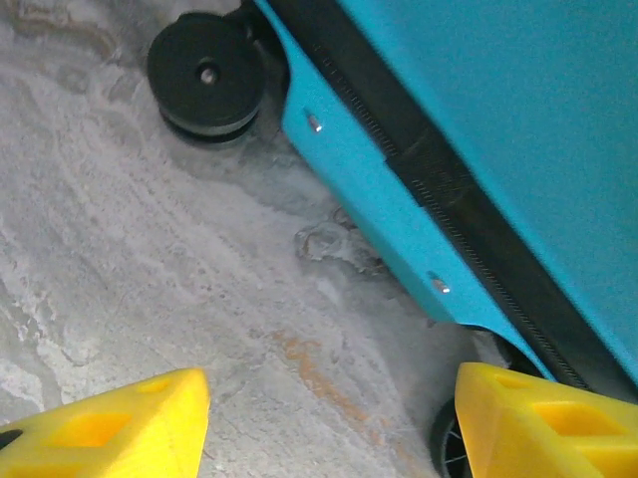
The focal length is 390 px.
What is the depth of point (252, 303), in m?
0.220
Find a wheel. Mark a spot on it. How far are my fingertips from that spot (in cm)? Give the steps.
Where the fingertips would meet: pixel (329, 386), depth ≈ 9.3 cm
Wheel: pixel (204, 69), depth ≈ 19.7 cm
Ahead = object depth - fingertip depth = 19.7 - 9.3 = 10.4 cm
Right of the fingertips ≈ -6.2 cm
Down from the fingertips ≈ -12.1 cm
Straight-line distance = √(ahead² + right² + down²) = √(10.4² + (-6.2)² + (-12.1)²) = 17.1 cm
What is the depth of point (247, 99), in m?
0.197
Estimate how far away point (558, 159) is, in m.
0.104
